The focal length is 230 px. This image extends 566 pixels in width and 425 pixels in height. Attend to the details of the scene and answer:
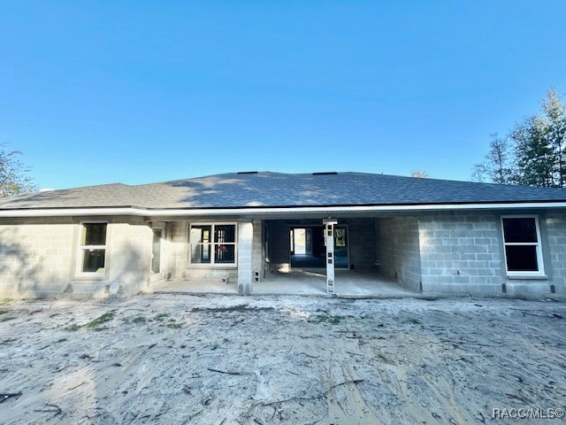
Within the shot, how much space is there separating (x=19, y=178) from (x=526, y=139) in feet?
145

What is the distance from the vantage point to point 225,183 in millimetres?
10398

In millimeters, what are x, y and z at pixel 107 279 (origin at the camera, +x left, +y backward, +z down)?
(5207, -6789, 1981)

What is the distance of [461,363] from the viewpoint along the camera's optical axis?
328cm

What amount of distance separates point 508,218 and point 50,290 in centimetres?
1397

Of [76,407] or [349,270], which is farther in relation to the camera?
[349,270]

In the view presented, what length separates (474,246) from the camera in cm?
669

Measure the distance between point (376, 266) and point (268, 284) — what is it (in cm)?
576

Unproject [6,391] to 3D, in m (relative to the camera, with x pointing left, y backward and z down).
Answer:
(3.32, -2.75, 2.15)

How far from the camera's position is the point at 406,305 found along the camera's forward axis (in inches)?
233

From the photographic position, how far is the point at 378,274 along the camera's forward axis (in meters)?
10.2

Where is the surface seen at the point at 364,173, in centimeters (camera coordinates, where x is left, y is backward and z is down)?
(-441, -1234, -207)

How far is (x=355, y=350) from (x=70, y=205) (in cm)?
839

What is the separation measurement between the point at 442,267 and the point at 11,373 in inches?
361

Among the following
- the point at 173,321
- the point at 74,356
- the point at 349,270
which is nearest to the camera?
the point at 74,356

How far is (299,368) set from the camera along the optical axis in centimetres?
318

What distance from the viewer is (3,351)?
378 cm

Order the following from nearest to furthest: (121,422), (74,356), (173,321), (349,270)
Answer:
(121,422)
(74,356)
(173,321)
(349,270)

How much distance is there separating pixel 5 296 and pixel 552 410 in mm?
12312

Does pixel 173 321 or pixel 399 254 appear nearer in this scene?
pixel 173 321

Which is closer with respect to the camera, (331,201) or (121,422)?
(121,422)

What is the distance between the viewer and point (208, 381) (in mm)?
2924

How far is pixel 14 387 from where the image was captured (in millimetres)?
2848
